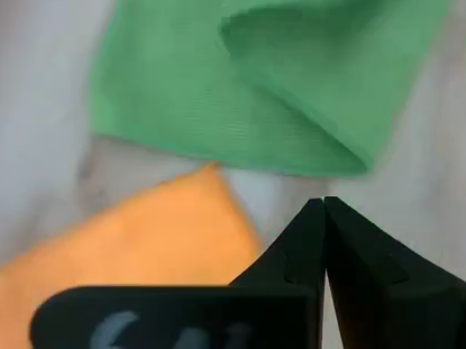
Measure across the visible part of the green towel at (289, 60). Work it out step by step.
Physical size: about 18.0 cm
Endpoints: (97, 60), (421, 60)
Size in the image = 421 - 97 = 324 px
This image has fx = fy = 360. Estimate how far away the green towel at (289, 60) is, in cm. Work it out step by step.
Distance from the camera = focal length * physical size / size in the image = 360 * 18.0 / 324 = 20.0 cm
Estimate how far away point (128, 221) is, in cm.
18.1
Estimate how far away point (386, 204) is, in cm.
18.1
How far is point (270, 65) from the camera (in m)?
0.198
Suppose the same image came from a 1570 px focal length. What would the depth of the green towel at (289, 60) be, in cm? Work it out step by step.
Distance from the camera = focal length * physical size / size in the image = 1570 * 18.0 / 324 = 87.2 cm
